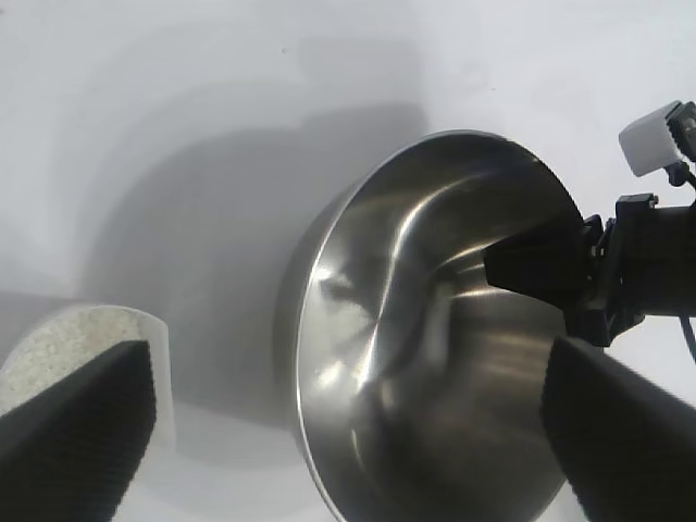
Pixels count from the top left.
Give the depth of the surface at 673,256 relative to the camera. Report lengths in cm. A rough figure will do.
27
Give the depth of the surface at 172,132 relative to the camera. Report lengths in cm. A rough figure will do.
32
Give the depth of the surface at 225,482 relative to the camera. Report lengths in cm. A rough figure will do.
32
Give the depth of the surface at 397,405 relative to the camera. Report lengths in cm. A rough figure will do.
35
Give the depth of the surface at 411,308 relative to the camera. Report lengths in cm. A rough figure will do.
36
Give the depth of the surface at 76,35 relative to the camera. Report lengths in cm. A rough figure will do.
29
